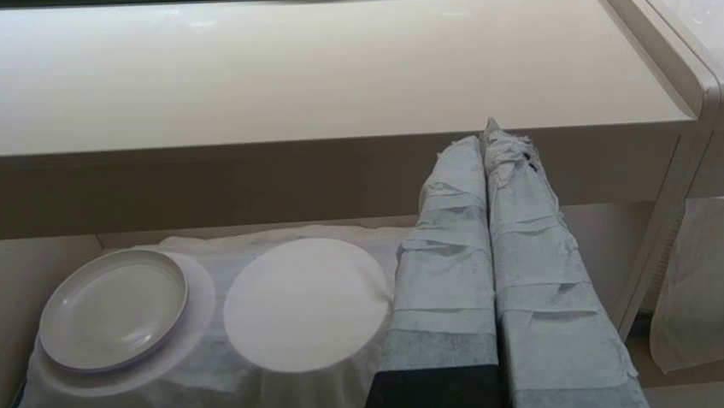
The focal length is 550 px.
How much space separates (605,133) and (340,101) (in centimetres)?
22.5

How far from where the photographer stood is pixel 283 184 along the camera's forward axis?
474mm

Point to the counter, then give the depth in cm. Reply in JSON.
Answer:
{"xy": [273, 75], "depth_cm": 51.6}

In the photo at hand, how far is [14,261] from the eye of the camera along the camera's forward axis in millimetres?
835

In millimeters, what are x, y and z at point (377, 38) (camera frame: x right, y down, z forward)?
(17, -168, 556)

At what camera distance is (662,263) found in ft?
2.281

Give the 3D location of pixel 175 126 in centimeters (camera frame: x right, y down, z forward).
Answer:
(-14.9, -6.3, 46.9)

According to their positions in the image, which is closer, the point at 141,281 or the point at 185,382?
the point at 185,382

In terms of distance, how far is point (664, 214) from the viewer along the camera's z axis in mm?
515

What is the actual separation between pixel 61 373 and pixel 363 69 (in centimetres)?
59.8

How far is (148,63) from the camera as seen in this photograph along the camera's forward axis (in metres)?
0.547

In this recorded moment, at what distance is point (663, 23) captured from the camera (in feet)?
1.610

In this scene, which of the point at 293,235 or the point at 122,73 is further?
the point at 293,235

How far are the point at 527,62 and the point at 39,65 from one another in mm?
462

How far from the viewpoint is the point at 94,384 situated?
78.2 centimetres

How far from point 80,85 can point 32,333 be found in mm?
493

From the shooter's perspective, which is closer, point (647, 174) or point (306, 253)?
point (647, 174)

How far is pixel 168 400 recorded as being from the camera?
0.778m

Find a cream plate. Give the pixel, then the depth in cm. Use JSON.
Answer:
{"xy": [114, 309], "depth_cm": 85.8}
